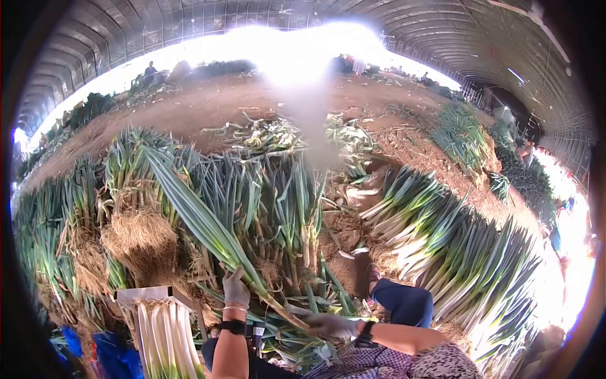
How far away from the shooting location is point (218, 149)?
5.269 ft

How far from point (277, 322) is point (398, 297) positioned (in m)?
0.46

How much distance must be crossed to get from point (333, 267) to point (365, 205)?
20.86 inches

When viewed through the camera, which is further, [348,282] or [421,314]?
[348,282]

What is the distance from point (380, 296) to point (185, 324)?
0.77 metres

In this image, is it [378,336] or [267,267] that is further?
[267,267]

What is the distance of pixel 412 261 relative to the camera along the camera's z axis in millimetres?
951

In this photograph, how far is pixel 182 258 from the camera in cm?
74.3

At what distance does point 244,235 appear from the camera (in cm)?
90.3

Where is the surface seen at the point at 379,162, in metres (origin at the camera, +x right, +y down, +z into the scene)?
(0.678, -0.275, 1.745)

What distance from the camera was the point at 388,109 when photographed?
3519 millimetres

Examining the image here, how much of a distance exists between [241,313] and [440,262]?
119.4 centimetres

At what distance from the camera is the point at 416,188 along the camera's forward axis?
136.4 centimetres

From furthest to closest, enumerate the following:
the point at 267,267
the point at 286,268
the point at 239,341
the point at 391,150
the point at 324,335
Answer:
the point at 391,150, the point at 286,268, the point at 267,267, the point at 324,335, the point at 239,341

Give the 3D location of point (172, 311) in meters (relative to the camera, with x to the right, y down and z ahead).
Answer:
(-0.484, 0.429, 0.466)

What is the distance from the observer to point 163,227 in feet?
1.88

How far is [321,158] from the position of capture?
155.1 centimetres

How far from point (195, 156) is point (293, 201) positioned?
800mm

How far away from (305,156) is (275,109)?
139.1 centimetres

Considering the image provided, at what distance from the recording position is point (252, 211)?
1.01 m

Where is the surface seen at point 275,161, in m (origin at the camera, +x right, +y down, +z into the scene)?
(-0.248, -0.235, 1.468)

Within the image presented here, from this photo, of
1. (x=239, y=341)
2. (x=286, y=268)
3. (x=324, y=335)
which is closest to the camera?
(x=239, y=341)

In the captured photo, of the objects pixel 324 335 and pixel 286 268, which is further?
pixel 286 268
